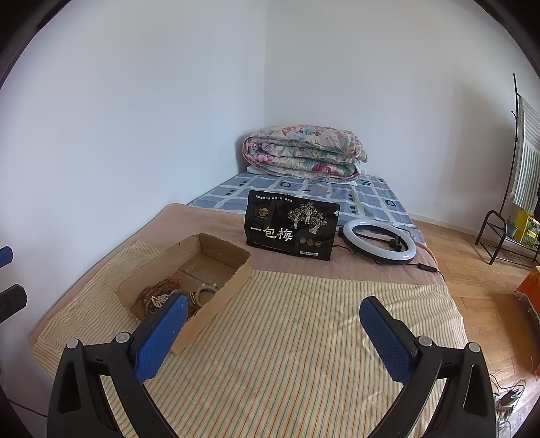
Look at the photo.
Query: Going by the photo, to move the cardboard box at [201, 259] to where the black snack bag at [293, 225] is, would you go right or left?
Result: right
Query: If the robot picked up the cardboard box at [201, 259], would it need to carry it left or right to reach the cloth at [300, 151]?
Result: right
Query: The cardboard box at [201, 259] is fixed in place. Closer to the camera or farther from it: which way does the cloth at [300, 151] have to go to reach it?
Result: closer
Query: On the screen, to get to the cloth at [300, 151], which vertical direction does the cardboard box at [201, 259] need to take?
Result: up
Query: Quick check: is the black snack bag at [293, 225] less than 200 mm wide? Write 1 for yes and 0 for no.
Result: 1
Query: Measured from the camera, is the black snack bag at [293, 225] farther or closer than the cloth at [300, 151]?
Result: closer
Query: To get the cloth at [300, 151] onto the black snack bag at [293, 225], is the required image direction down or up?
Result: down
